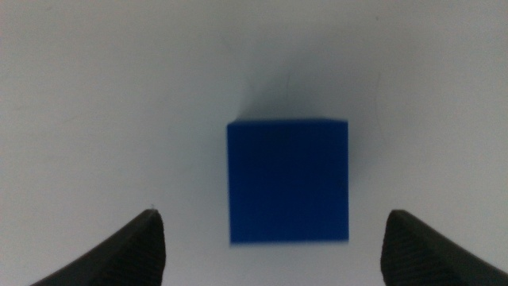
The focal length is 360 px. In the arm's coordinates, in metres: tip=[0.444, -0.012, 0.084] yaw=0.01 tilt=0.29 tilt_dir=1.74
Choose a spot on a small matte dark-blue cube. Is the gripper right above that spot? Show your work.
Small matte dark-blue cube: at (286, 153)
Spot straight below the gripper: (273, 215)
Error right in the picture ≈ 0.004 m
Error up in the picture ≈ 0.025 m
Picture right, in the arm's axes = (cos(yaw), sin(yaw)) = (cos(0.01), sin(0.01)) = (1.000, 0.010)
Picture up, in the arm's axes = (-sin(yaw), cos(yaw)) = (-0.010, 1.000)
Move = error right * picture right + error up * picture up = 0.004 * (1.000, 0.010) + 0.025 * (-0.010, 1.000) = (0.004, 0.025) m
New position = tip + move = (0.444, -0.012) + (0.004, 0.025) = (0.448, 0.013) m
Distance to move = sqrt(0.004^2 + 0.025^2) = 0.025 m
Lined up (within 0.02 m)? 0.025 >= 0.02, so no
